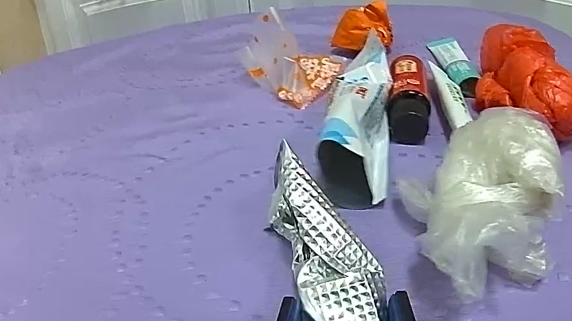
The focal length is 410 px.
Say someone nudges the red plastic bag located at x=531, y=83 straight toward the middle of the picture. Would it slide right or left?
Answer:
left
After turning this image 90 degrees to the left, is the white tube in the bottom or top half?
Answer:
top
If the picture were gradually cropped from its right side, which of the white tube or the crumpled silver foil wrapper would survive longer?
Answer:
the crumpled silver foil wrapper
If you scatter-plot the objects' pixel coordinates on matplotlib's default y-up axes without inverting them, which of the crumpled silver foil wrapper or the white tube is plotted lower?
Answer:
the white tube
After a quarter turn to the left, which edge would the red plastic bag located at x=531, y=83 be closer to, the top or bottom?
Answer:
top
